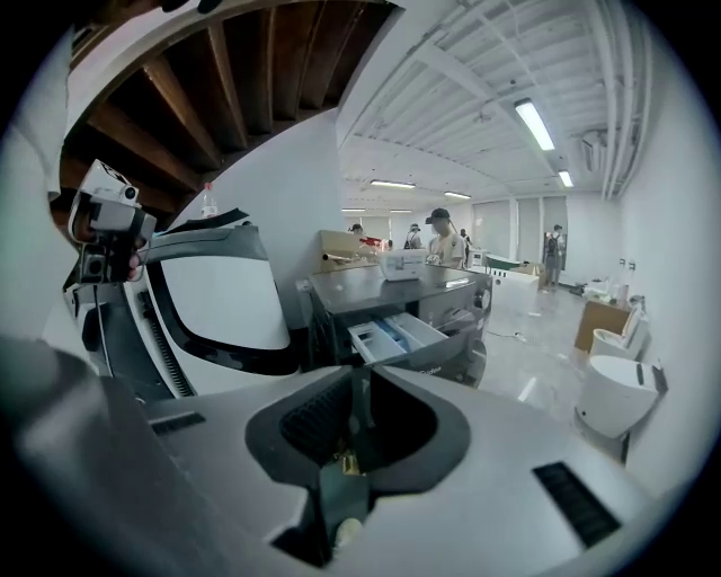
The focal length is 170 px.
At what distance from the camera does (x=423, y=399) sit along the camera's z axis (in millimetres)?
61

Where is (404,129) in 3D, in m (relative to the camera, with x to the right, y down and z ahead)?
(0.618, -2.238, 1.897)

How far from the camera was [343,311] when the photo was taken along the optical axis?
13.27 inches

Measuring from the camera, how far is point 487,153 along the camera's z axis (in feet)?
7.449

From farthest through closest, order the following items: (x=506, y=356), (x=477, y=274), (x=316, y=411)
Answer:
1. (x=506, y=356)
2. (x=477, y=274)
3. (x=316, y=411)

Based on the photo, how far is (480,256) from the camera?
12.783 feet

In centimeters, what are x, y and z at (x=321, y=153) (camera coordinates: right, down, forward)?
(-40.9, -131.6, 144.0)

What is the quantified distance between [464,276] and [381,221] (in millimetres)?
4833

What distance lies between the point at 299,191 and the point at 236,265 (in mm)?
1407

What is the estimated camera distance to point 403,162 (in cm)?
300.5

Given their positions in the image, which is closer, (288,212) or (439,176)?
(288,212)

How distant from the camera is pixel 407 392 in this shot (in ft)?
0.227

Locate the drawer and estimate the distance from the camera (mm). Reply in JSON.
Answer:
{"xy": [392, 335], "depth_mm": 341}

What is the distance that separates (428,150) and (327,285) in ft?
11.216

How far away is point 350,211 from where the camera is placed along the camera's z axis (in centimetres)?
465.8

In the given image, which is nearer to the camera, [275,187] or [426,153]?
[275,187]

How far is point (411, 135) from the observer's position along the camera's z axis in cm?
207.6

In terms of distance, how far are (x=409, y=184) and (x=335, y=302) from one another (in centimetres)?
461.7
